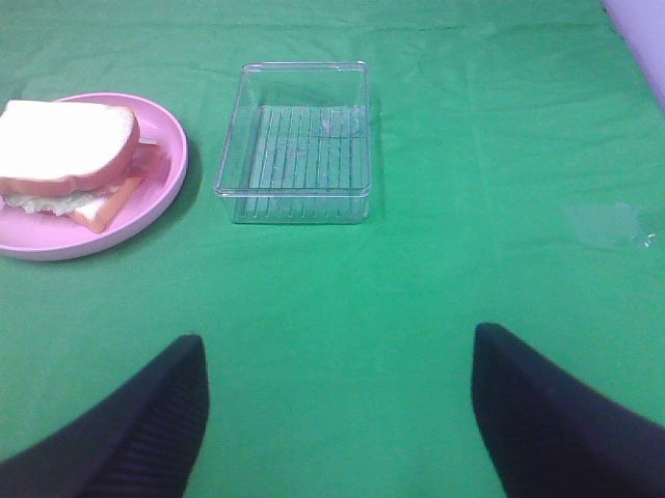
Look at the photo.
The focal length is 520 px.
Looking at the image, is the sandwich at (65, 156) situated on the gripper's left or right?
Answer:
left
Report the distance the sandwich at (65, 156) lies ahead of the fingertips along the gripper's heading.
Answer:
34.4 centimetres
